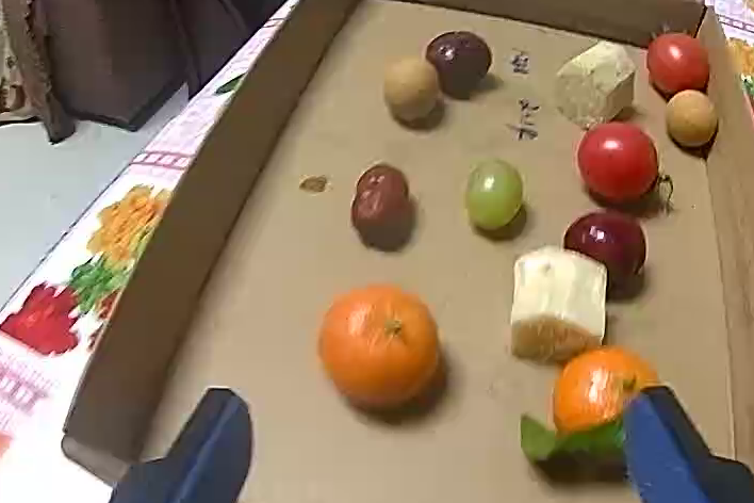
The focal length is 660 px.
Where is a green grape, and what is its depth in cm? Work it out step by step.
Pixel: (496, 183)
Edge pixels: (493, 161), (493, 230)
Span in the image = 230 - 161 = 69 px
Physical span ≈ 2.6 cm
Depth = focal length × physical span / span in the image = 660 × 2.6 / 69 = 24.9 cm
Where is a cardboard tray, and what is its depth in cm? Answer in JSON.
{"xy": [437, 496], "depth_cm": 18.2}
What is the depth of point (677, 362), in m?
0.215
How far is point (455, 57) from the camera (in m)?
0.291
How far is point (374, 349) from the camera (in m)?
0.182
